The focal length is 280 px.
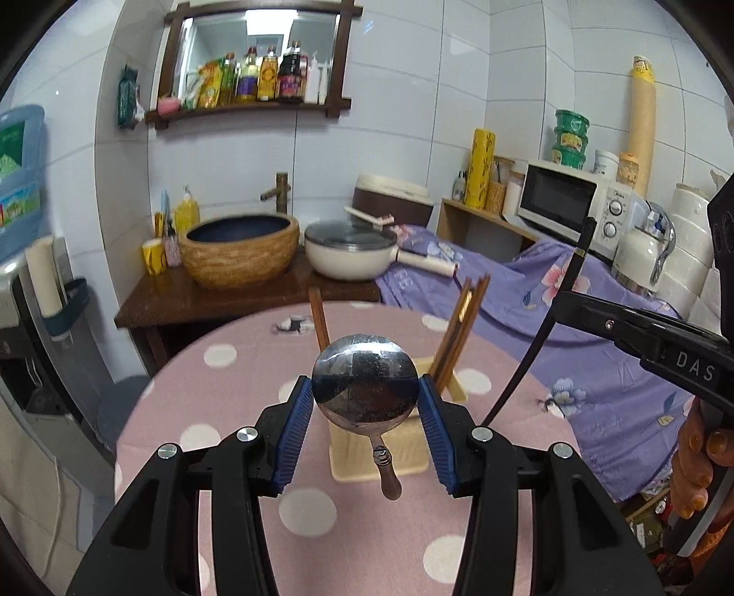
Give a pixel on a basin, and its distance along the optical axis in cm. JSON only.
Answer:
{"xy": [238, 250], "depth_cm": 64.5}

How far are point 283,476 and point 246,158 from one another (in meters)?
1.10

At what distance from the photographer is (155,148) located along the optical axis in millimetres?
709

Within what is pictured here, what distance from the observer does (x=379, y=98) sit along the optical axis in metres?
0.92

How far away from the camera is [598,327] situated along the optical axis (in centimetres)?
10.9

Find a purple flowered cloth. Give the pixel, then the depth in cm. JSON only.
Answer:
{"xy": [597, 367], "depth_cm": 53.8}

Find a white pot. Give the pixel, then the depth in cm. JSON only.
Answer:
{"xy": [351, 254], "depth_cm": 74.8}

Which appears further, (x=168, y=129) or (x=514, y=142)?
(x=514, y=142)

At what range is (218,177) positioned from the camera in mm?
877

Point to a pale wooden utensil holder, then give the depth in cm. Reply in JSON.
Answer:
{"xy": [403, 451], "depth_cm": 29.8}

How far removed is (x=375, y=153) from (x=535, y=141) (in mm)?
692

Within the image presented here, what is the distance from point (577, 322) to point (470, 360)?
1.520ft

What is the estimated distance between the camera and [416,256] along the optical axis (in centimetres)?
79.5

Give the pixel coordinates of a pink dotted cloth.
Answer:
[294, 546]

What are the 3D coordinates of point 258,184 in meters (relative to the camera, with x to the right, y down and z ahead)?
(-0.416, -0.476, 0.954)

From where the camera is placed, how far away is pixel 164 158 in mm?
744

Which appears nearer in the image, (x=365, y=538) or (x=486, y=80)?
(x=365, y=538)

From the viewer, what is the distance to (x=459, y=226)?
134.1 cm

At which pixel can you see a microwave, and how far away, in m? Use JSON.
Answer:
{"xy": [569, 201], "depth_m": 0.728}

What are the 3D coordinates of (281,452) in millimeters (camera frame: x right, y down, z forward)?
(-25, 43, 73)

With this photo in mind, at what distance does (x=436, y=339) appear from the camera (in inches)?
24.21

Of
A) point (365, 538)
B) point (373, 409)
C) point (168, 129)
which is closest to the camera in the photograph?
point (373, 409)

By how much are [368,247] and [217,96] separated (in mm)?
757
